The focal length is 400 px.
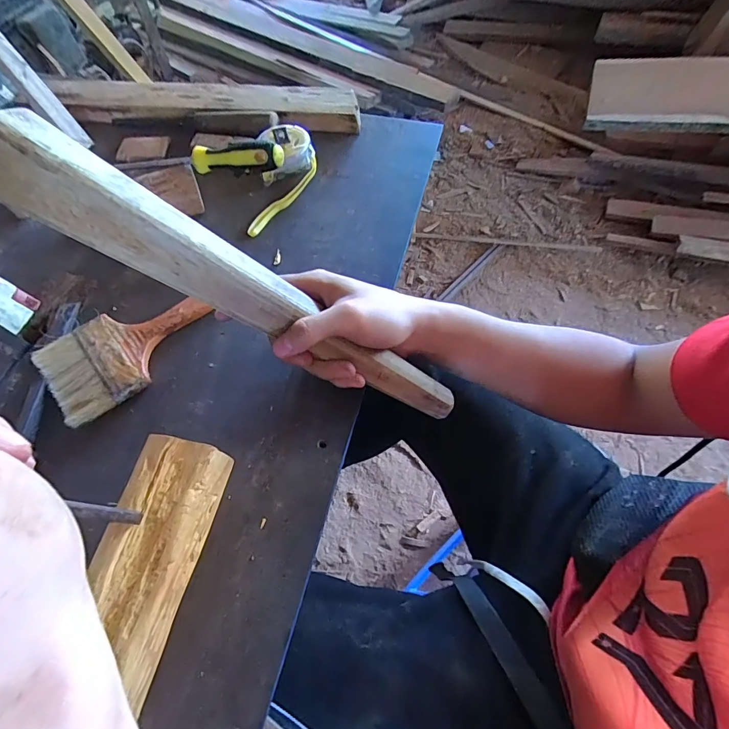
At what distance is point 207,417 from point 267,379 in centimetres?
6.0

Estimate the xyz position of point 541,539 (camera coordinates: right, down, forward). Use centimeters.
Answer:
(20.0, 20.0, 46.9)

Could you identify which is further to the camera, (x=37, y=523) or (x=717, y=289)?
(x=717, y=289)

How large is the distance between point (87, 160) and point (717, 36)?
2282mm

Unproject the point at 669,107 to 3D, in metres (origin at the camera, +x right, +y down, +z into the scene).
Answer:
(0.847, -0.721, 1.180)

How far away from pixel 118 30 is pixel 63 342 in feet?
6.453

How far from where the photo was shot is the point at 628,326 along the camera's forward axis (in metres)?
1.271

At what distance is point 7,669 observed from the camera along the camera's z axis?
3.73 inches

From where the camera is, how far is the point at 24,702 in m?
0.097

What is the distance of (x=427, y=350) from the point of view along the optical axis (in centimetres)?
34.3

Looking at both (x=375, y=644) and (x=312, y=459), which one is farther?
(x=375, y=644)

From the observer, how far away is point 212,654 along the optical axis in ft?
0.823

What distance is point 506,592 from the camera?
439 millimetres

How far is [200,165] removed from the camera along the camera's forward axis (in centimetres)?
43.4

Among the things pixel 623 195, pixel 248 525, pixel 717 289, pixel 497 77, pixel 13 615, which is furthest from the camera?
pixel 497 77

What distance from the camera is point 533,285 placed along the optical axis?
4.452ft

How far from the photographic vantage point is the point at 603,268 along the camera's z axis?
1.374 metres

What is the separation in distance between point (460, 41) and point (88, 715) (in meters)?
2.435

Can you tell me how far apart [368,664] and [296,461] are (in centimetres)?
22.3

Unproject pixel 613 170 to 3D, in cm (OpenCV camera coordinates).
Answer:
(87.1, -68.5, 147.1)

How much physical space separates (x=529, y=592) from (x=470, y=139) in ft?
5.722

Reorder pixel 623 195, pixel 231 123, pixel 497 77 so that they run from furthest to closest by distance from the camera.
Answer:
pixel 497 77
pixel 623 195
pixel 231 123

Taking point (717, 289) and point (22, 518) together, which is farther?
point (717, 289)
